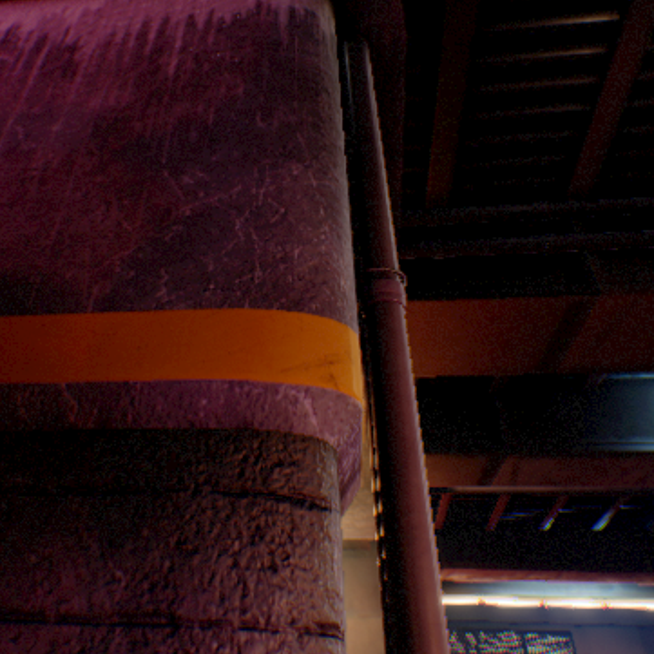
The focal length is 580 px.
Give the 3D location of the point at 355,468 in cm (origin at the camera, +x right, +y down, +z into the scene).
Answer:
(12, 66, 296)

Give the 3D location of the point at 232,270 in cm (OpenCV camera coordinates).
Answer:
(-42, -25, 248)

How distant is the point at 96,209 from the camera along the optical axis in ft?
8.82

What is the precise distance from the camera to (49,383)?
7.30 ft

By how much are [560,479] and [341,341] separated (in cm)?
1232

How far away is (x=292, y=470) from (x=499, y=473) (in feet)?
38.7

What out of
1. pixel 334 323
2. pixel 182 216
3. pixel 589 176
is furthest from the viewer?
pixel 589 176

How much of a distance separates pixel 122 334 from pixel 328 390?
0.86 metres

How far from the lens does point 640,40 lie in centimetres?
594

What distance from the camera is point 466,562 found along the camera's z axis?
71.3 feet

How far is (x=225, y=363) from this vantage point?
225cm

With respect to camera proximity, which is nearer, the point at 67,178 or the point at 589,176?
the point at 67,178

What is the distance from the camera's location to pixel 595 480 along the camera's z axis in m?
13.5

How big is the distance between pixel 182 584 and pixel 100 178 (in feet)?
6.30

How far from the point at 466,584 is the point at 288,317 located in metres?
26.8

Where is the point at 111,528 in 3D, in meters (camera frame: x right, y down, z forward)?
(-0.74, 0.67, 2.01)

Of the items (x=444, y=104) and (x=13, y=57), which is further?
(x=444, y=104)

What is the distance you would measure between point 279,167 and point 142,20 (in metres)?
1.78

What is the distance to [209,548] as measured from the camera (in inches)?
78.1

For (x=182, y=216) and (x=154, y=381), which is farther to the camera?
(x=182, y=216)

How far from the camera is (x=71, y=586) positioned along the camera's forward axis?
6.32 feet

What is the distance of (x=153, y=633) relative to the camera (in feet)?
6.11

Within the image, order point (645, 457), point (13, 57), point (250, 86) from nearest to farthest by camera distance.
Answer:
point (250, 86) → point (13, 57) → point (645, 457)
